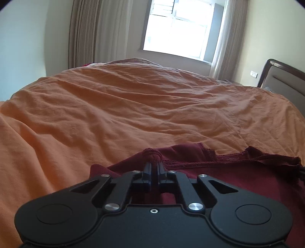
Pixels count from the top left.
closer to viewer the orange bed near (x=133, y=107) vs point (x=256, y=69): orange bed near (x=133, y=107)
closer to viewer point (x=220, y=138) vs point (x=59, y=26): point (x=220, y=138)
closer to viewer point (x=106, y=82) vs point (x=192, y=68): point (x=106, y=82)
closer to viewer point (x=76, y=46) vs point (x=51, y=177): point (x=51, y=177)
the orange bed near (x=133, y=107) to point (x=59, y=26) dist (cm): 236.5
